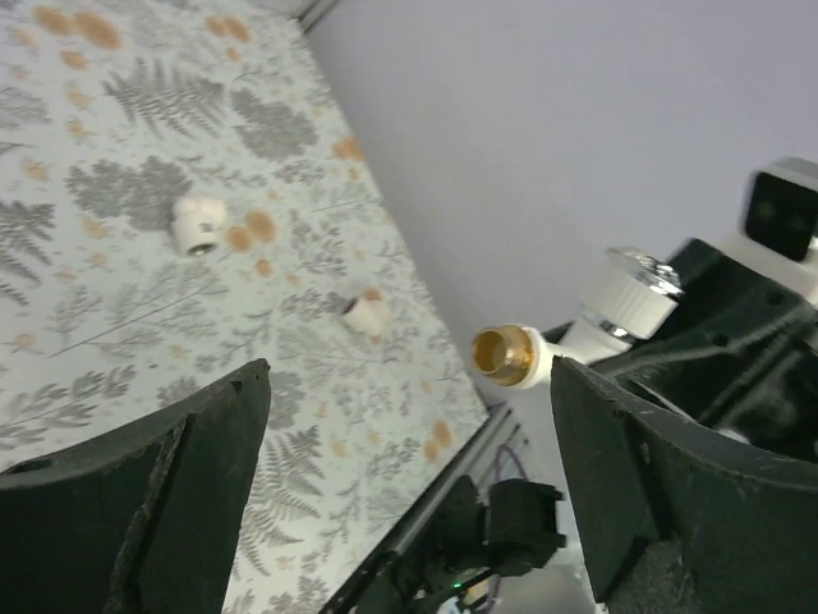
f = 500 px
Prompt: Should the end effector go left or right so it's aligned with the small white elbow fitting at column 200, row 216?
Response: Left

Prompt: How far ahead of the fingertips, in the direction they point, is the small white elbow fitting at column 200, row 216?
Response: Approximately 10.9 in

